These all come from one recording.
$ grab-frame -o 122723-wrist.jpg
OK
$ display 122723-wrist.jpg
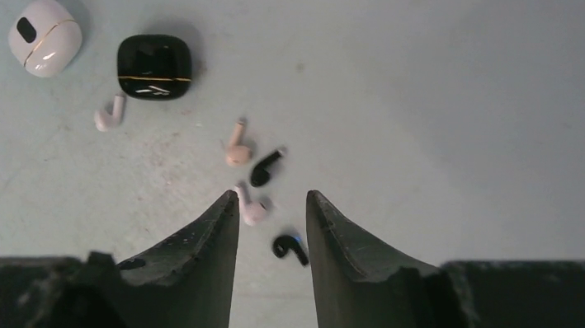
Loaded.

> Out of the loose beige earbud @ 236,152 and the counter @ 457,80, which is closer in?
counter
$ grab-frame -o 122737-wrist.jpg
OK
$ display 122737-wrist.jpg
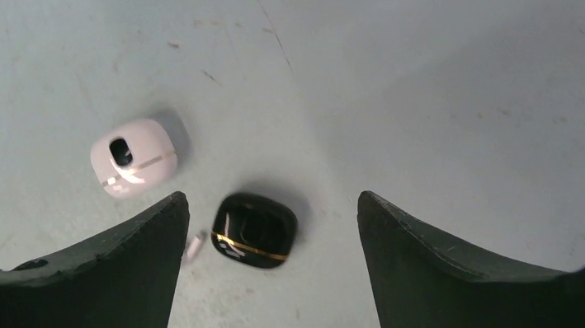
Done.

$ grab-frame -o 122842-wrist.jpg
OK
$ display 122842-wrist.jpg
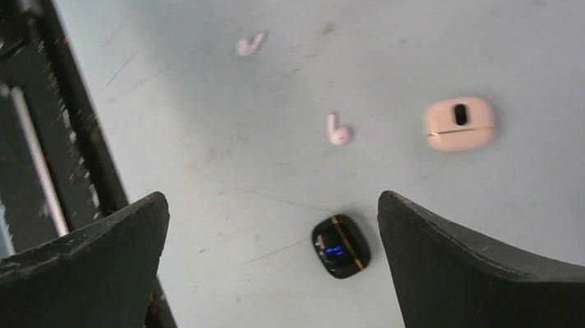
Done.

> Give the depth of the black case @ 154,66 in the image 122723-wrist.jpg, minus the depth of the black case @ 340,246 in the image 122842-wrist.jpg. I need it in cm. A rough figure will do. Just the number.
-7
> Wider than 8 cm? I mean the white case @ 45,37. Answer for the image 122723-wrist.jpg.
No.
